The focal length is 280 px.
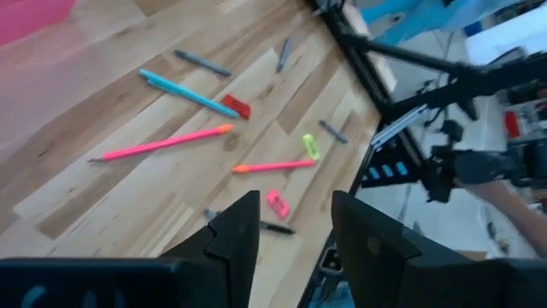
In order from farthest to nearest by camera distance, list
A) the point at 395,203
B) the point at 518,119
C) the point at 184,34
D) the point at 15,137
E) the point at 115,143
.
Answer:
the point at 518,119 > the point at 395,203 > the point at 184,34 > the point at 115,143 > the point at 15,137

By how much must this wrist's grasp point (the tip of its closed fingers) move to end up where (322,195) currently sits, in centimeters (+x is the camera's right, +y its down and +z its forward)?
(7.8, 5.4, 41.0)

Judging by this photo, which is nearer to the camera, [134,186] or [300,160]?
[134,186]

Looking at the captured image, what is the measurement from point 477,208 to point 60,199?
467.8 cm

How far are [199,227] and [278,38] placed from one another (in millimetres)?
368

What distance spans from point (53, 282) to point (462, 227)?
4.088 metres

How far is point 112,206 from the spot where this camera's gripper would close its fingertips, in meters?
0.265

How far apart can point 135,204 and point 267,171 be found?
198 mm

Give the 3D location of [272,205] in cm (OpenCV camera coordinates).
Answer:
(-0.5, 7.7, 43.5)

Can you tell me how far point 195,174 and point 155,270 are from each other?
0.342 m

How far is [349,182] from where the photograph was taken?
1.911 ft

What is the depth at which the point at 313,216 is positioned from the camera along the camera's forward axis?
49.4 centimetres

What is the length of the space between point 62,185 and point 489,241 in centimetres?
495.6

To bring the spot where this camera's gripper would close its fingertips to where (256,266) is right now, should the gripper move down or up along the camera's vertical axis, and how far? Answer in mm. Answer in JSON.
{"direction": "down", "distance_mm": 140}

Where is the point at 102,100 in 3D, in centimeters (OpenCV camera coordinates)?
(-19.4, -6.3, 30.9)

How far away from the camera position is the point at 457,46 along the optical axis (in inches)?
172.07

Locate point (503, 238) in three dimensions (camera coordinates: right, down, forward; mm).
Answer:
(3607, 1291, 4323)

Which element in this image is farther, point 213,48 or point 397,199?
point 397,199

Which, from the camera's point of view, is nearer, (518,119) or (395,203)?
(395,203)

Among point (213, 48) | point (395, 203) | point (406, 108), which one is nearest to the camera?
point (213, 48)

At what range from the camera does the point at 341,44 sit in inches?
25.79

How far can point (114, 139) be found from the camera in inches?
12.19

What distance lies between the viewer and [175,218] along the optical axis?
337mm

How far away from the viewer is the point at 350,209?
0.089m

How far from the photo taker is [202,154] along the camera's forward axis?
1.238 ft

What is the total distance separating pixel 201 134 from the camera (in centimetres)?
37.5

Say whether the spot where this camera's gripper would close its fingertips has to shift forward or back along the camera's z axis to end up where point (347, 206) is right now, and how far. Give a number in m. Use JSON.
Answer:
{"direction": "back", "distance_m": 0.018}
